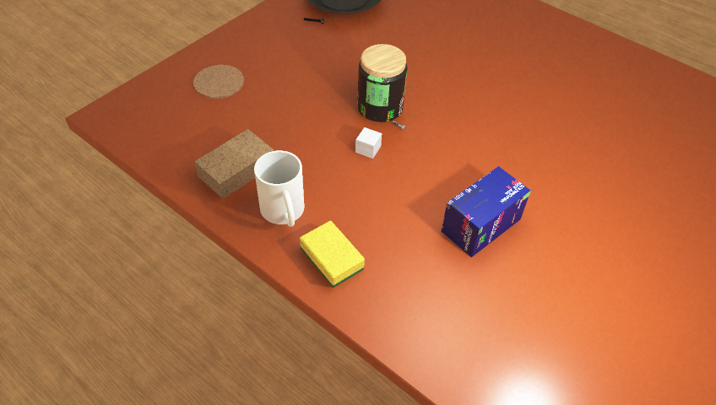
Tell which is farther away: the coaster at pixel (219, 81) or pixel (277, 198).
coaster at pixel (219, 81)
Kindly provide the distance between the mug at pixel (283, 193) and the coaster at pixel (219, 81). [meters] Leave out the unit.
0.387
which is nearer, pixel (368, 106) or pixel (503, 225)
pixel (503, 225)
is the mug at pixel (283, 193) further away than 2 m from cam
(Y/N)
N
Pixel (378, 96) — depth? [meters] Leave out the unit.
1.129
